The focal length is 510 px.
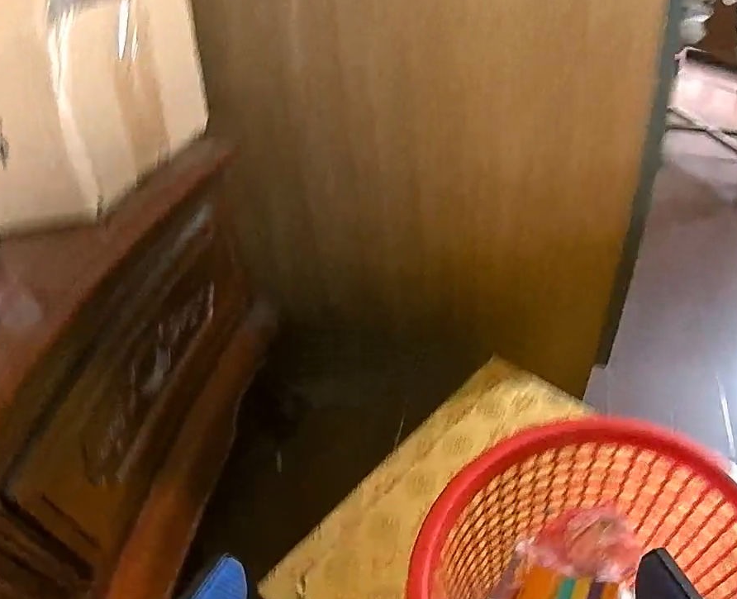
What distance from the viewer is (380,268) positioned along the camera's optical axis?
595mm

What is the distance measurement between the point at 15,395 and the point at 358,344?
0.476m

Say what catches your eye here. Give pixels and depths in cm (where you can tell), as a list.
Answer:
- gold patterned board (357, 539): 40.5 cm
- orange box (556, 597): 25.6 cm
- dark carved wooden cabinet (53, 432): 28.8 cm
- tall wooden panel (440, 143): 48.0 cm
- cardboard box (53, 101)
- red mesh waste basket (615, 456)

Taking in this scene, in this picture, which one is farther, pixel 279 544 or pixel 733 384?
pixel 733 384

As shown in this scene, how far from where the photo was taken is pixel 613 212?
0.469 m

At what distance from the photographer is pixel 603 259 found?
50.4cm

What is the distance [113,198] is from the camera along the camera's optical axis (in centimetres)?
38.8

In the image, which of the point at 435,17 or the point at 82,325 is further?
the point at 435,17

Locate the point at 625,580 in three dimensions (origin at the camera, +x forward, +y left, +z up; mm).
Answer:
(256, -162, -173)

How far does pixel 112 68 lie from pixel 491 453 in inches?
15.97

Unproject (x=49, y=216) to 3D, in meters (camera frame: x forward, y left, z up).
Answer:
(0.383, 0.281, 0.088)

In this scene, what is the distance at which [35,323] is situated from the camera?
0.947 feet

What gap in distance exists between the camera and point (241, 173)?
556 millimetres

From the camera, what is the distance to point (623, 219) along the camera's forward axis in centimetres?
46.9

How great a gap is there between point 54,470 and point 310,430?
43.3cm

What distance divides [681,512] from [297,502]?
18.70 inches

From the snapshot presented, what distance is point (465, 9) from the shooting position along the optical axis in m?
0.389

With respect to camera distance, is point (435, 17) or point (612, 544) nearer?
point (612, 544)
